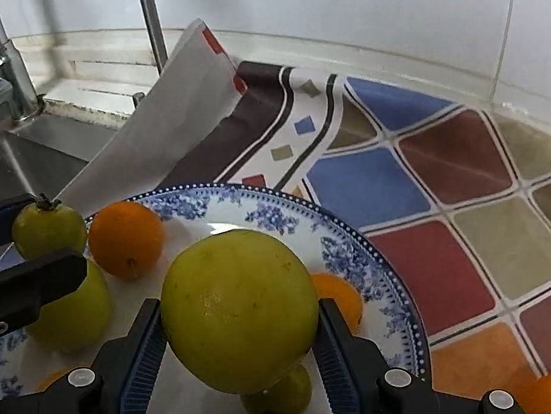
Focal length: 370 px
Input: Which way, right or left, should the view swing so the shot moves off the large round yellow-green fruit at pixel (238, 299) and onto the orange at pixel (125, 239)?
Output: left
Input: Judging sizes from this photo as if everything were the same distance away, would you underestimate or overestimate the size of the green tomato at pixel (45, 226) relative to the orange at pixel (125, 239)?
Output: overestimate
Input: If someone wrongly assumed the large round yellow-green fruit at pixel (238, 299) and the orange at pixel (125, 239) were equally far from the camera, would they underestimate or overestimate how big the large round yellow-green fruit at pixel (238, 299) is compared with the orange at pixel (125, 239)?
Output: overestimate
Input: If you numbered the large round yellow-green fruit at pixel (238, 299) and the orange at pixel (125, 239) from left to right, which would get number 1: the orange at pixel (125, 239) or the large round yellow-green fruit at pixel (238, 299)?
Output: the orange
